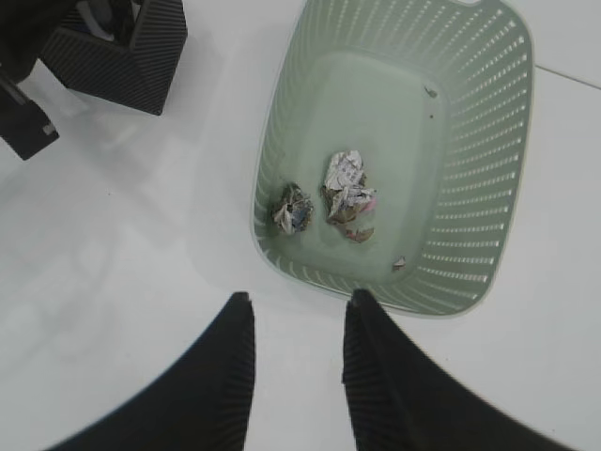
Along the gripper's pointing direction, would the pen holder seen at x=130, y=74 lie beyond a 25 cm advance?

No

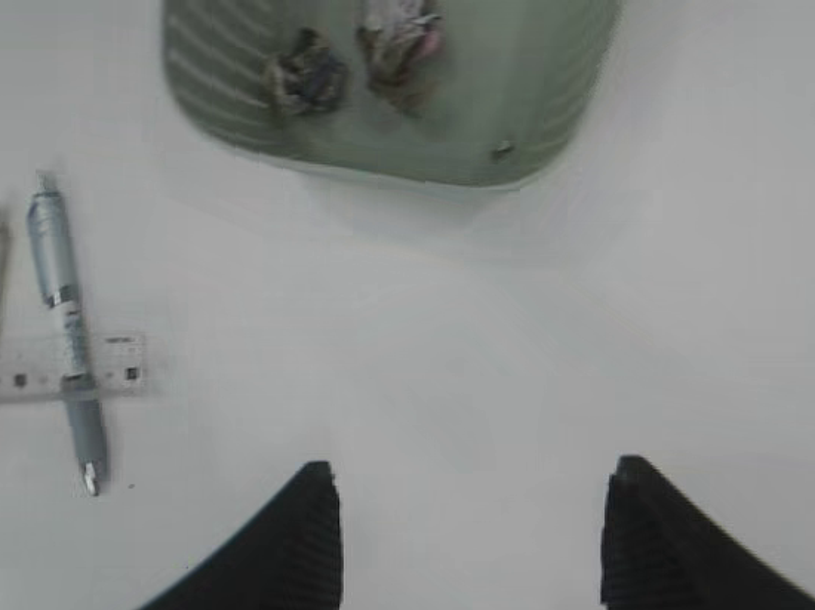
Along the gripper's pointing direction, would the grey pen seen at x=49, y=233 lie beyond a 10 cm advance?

Yes

